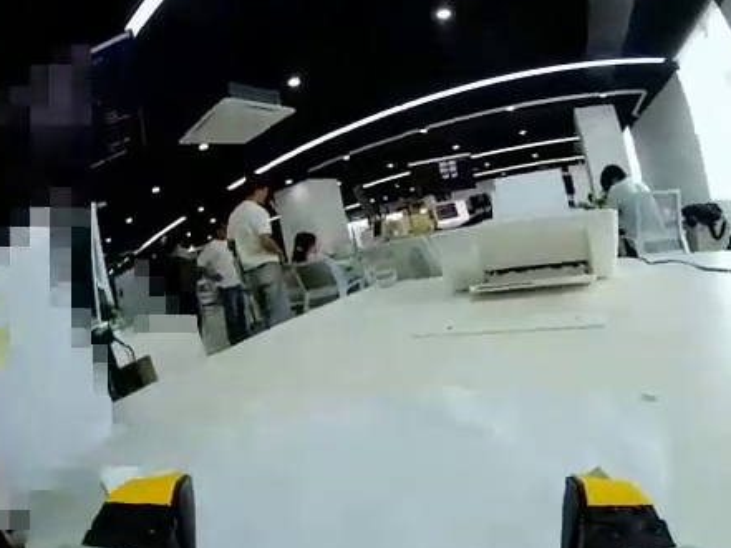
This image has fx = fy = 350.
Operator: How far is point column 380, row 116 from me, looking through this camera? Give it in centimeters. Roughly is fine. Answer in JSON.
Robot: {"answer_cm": 419}
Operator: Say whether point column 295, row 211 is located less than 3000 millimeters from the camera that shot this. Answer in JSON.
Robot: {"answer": false}
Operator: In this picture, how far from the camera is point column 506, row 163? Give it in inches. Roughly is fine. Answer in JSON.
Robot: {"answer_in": 216}
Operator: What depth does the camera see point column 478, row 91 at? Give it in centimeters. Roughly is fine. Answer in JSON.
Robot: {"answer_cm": 419}
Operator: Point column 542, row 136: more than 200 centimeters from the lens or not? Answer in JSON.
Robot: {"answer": true}
